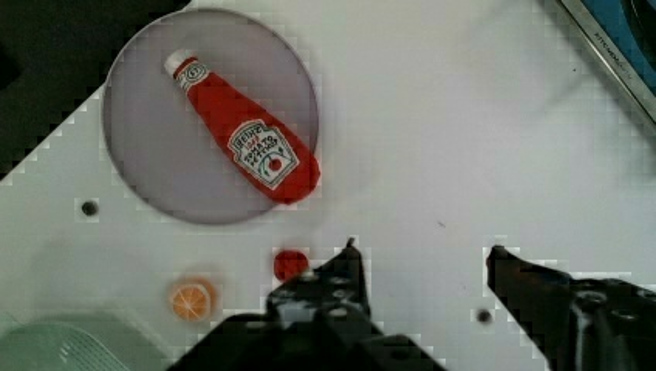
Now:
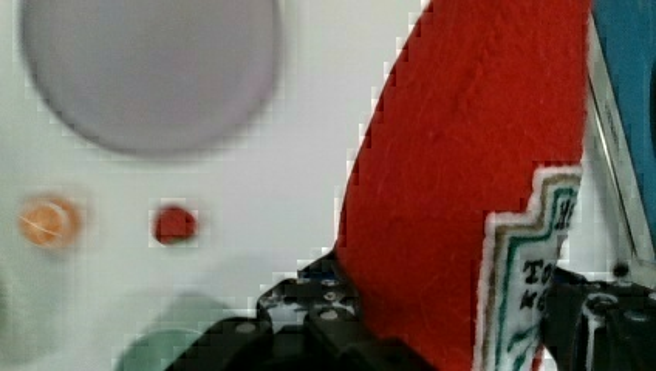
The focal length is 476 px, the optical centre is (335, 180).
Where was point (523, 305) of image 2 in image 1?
moved
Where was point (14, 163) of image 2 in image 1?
[1, 274]
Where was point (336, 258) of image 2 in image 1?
on the gripper
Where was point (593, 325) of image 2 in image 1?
on the gripper
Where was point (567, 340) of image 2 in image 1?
on the gripper
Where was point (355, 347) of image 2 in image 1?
on the gripper
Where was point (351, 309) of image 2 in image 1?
on the gripper
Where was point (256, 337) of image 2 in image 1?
on the gripper
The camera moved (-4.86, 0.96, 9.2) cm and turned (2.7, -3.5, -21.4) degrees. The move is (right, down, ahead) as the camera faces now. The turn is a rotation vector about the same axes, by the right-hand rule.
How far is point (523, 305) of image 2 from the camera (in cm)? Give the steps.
In image 1: it moved, so can't triangulate
Depth by eye ≈ 12.4 cm
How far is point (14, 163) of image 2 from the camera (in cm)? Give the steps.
In image 1: (1, 274)
Lens distortion: small
With the camera's turn undone = (1, 274) rotated by (-2.7, 3.5, 21.4) degrees = (26, 174)
Disparity in x = 26 - 14 = 12 px
Pixels from centre = 26 - 335 = -309 px
Depth = (focal length · move right - pixels from centre · move ahead) / disparity = (476 · (-4.86) - (-309) · 9.2) / 12 = (-2313.36 - (-2842.8)) / 12 = 529.44 / 12 = 44.1 cm
